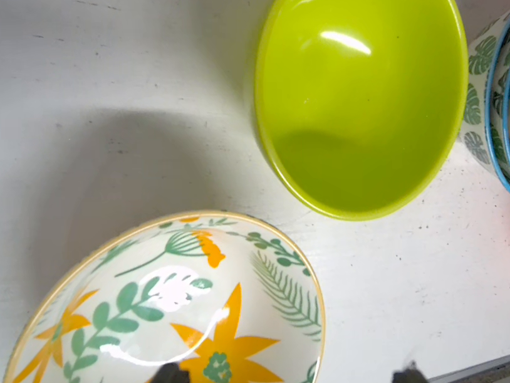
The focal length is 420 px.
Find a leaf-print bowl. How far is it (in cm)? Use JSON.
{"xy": [199, 291], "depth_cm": 20.7}
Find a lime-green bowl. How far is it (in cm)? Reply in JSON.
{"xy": [362, 61], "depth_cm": 22.0}
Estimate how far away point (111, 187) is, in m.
0.189
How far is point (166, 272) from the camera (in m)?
0.198
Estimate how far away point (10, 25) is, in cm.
16.2
